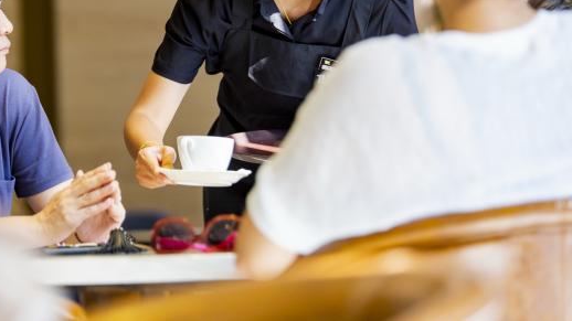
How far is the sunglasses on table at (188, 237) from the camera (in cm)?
355.8
